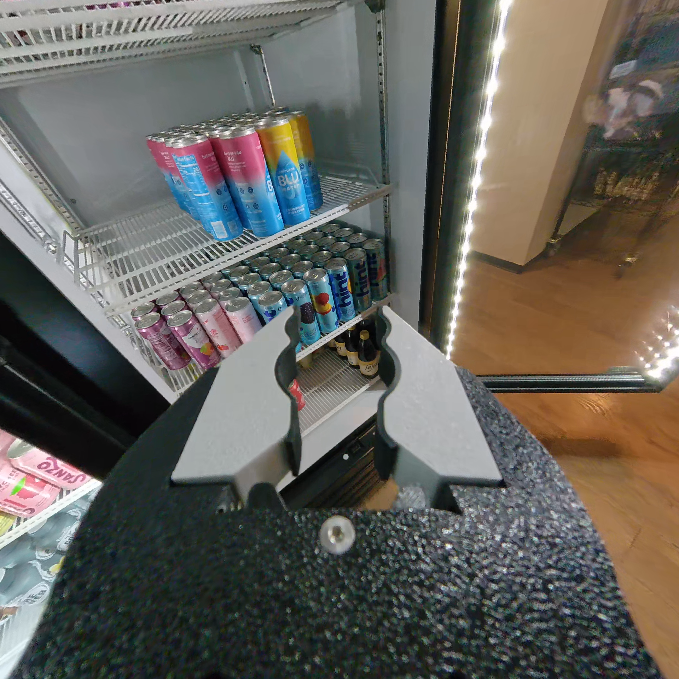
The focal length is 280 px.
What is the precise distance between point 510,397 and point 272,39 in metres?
1.533

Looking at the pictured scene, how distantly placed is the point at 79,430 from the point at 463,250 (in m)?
0.718

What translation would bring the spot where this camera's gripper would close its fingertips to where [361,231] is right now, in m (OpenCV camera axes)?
(0.062, -0.285, 0.633)

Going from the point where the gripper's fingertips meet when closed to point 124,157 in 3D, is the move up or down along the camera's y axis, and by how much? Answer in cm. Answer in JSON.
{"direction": "up", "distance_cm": 45.5}

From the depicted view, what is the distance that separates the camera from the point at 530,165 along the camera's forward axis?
557 millimetres

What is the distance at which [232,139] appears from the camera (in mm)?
419

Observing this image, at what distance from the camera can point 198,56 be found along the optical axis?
0.723m

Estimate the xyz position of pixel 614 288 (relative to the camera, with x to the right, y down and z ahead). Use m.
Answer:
(0.757, -0.141, 0.784)

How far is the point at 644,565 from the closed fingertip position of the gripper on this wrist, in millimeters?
1382

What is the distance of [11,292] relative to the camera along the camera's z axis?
0.927ft

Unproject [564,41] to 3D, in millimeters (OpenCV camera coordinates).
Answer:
(342, -453, 433)

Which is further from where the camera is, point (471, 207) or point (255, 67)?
point (255, 67)

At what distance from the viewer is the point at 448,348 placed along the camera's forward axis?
32.89 inches

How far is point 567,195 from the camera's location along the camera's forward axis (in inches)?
24.12

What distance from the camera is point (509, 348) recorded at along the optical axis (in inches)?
39.63

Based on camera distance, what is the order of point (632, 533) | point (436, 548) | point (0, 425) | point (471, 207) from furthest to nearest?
point (632, 533)
point (471, 207)
point (0, 425)
point (436, 548)

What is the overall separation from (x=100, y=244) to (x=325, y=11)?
65.9 centimetres

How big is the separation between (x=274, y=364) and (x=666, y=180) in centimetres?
87.6

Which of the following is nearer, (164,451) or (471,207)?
(164,451)

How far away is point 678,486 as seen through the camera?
39.48 inches

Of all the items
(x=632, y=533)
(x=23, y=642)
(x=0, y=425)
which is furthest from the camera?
(x=632, y=533)

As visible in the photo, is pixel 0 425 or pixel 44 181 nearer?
pixel 0 425

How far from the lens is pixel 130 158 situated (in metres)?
0.743

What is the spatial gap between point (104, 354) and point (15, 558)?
60.7 centimetres

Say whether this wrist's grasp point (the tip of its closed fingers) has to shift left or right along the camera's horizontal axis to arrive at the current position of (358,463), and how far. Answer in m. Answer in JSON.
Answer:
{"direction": "right", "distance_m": 0.057}

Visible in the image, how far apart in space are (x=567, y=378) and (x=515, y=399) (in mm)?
231

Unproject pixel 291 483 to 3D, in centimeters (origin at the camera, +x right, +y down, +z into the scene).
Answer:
(-13.9, 41.9, 82.7)
